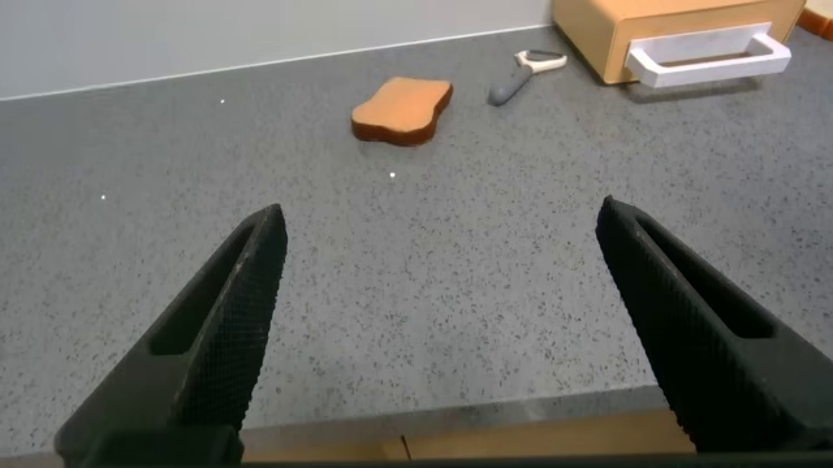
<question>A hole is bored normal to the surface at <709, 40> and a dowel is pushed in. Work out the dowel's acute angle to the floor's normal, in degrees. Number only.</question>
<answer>83</answer>
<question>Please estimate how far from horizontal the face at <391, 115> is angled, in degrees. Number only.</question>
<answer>0</answer>
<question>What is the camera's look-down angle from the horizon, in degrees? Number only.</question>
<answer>46</answer>
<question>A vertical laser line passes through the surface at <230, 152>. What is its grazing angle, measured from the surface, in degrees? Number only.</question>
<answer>90</answer>
